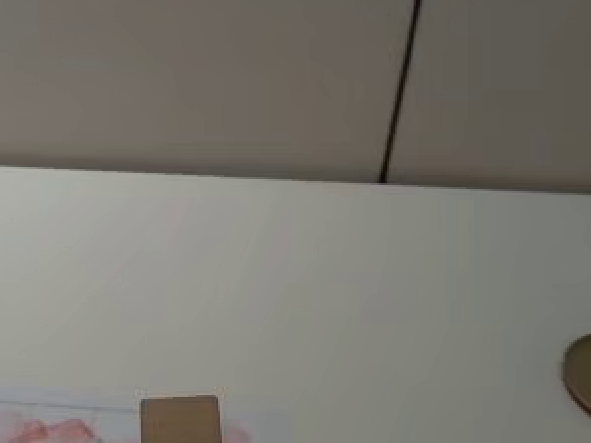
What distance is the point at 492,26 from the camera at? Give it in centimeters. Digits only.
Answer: 46.0
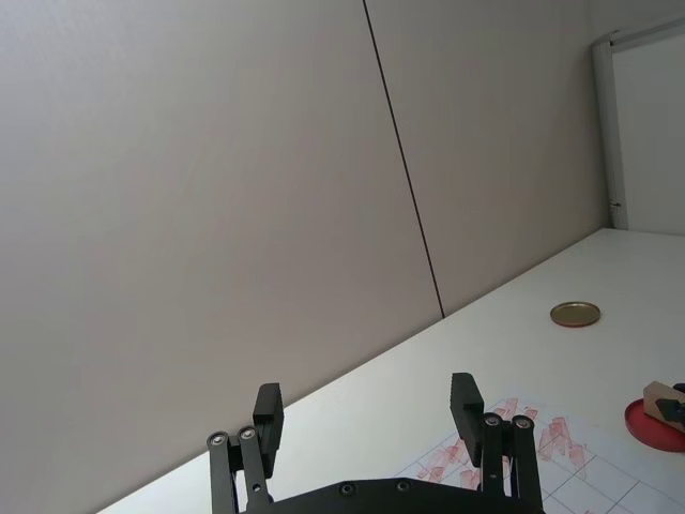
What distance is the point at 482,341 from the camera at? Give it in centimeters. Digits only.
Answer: 59.8
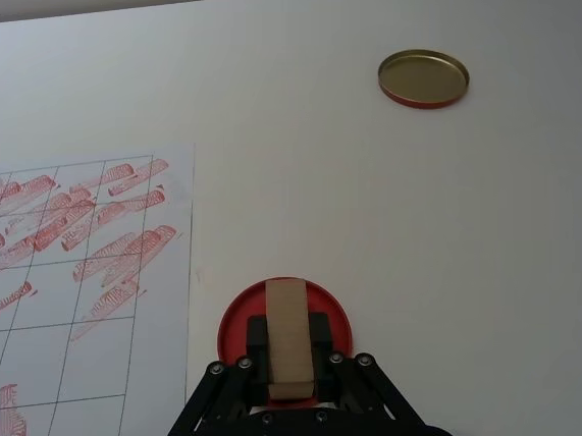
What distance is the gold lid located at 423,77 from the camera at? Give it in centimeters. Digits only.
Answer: 30.2
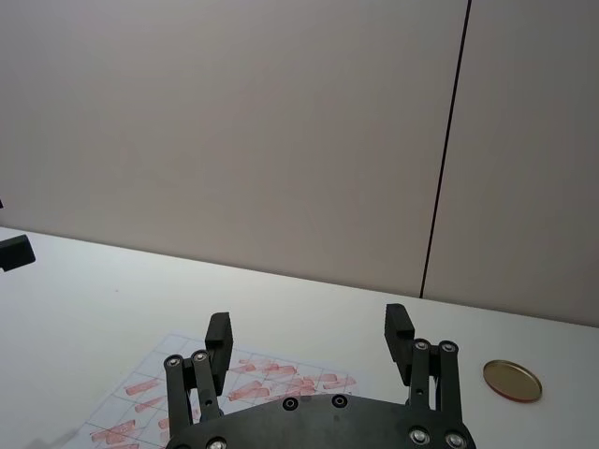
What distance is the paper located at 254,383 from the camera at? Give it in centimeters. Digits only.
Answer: 45.4
